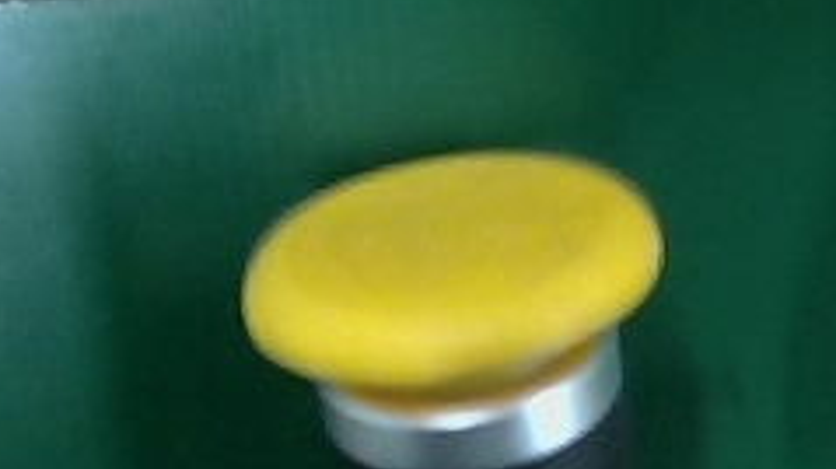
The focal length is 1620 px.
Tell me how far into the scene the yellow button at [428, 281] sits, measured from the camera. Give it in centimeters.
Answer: 15.8
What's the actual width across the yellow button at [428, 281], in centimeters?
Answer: 2.6
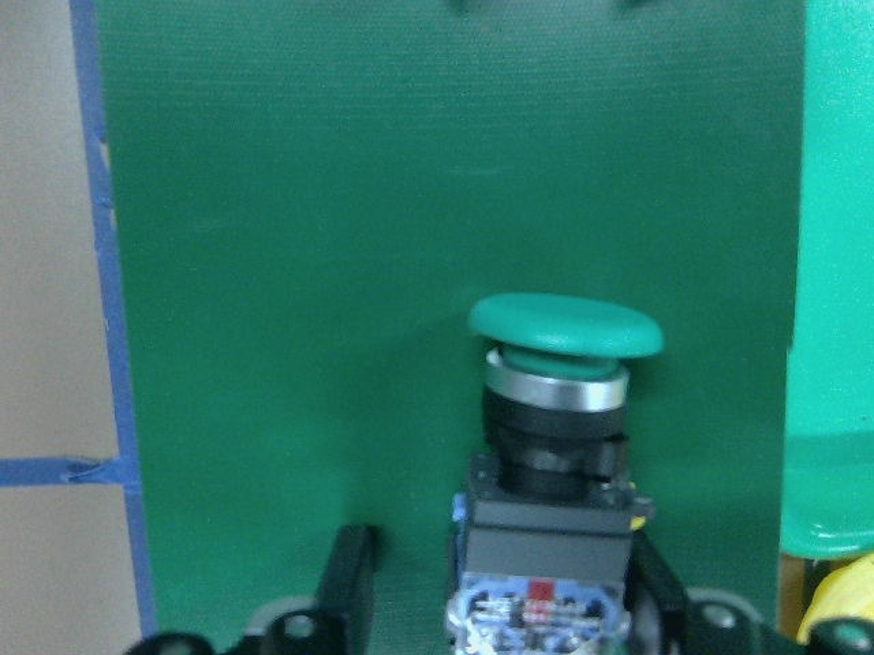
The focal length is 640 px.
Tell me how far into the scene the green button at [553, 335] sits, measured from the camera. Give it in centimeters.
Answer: 12.4
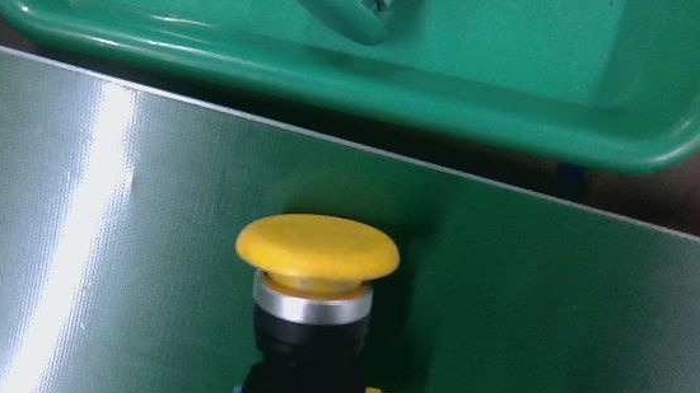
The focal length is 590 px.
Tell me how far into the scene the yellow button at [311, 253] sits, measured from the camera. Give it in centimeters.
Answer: 13.1
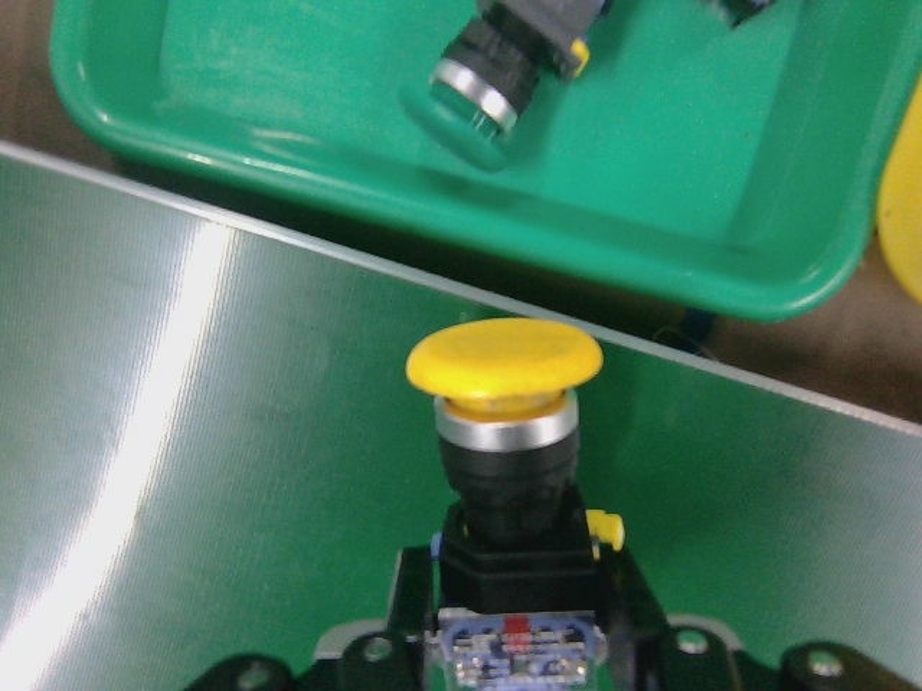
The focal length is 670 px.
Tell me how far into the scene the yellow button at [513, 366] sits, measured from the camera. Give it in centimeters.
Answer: 13.2
